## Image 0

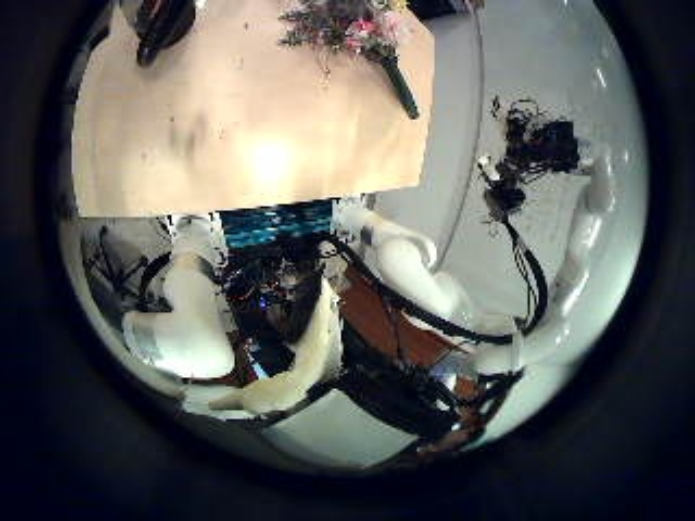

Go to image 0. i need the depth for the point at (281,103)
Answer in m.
The depth is 0.319 m.
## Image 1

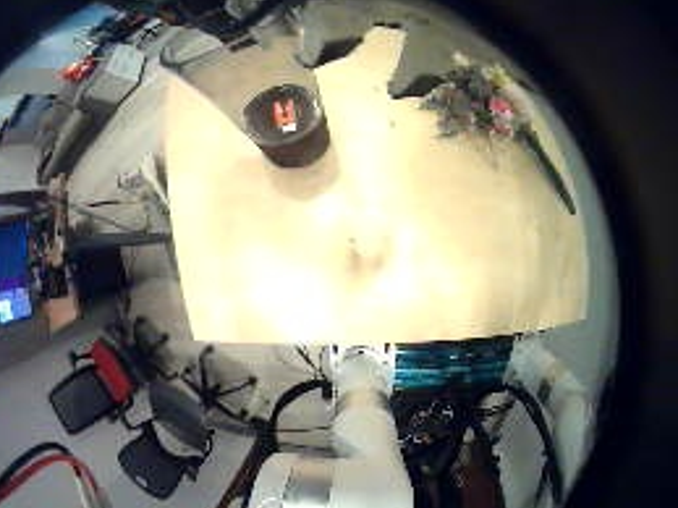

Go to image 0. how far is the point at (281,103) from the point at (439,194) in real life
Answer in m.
~1.130 m
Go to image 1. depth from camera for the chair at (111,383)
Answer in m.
Somewhere near 0.541 m.
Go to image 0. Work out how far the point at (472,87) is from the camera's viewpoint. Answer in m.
Around 0.851 m.
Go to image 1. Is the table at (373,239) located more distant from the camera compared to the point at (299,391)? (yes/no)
No.
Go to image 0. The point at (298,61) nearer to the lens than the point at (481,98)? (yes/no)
Yes.
